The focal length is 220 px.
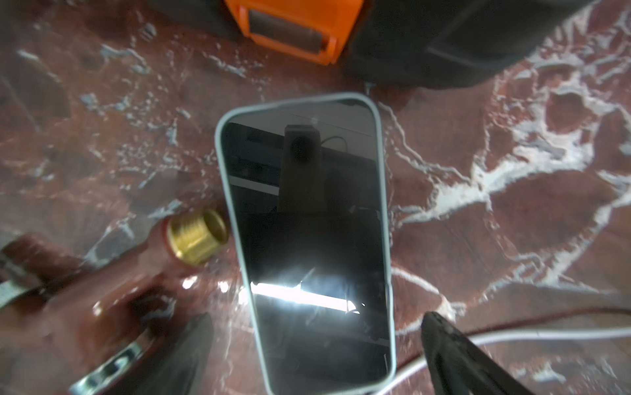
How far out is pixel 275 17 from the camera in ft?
0.21

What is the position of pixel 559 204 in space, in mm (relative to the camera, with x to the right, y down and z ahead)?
(142, 4, 127)

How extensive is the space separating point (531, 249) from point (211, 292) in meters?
0.19

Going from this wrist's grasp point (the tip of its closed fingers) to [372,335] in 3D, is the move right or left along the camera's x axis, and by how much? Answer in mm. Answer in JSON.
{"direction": "right", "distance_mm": 32}

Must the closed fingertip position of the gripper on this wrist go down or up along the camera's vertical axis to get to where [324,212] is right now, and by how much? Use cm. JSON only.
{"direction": "up", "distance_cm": 4.3}

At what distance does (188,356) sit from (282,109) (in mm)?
97

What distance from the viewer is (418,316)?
0.13 metres

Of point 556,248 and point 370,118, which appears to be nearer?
point 370,118

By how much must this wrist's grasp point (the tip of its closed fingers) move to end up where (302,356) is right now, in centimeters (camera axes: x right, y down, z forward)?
(-0.7, 3.2, 2.6)

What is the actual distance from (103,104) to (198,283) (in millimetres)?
91

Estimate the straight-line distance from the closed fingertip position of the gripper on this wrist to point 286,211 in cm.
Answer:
4.7

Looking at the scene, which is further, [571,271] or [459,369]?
[571,271]

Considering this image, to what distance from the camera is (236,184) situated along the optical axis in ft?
0.33

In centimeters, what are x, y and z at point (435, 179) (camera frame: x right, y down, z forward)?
(6.5, -0.8, 11.9)

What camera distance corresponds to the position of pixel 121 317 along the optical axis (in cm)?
10.1

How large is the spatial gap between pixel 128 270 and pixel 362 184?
10.8 centimetres

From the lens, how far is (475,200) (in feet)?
0.40

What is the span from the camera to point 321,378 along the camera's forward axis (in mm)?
125

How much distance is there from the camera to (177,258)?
0.298 feet

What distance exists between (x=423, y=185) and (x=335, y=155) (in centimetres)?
5.3

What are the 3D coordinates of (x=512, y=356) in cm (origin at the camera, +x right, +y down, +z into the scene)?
(12.9, 9.8, 14.3)

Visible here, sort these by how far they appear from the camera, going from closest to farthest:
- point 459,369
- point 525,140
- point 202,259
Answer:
1. point 459,369
2. point 202,259
3. point 525,140

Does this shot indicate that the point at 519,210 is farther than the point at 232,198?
Yes

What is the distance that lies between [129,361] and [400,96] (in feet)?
0.55

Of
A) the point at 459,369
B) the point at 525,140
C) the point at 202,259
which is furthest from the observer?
the point at 525,140

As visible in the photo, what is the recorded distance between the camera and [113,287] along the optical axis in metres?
0.09

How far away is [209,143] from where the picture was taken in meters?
0.11
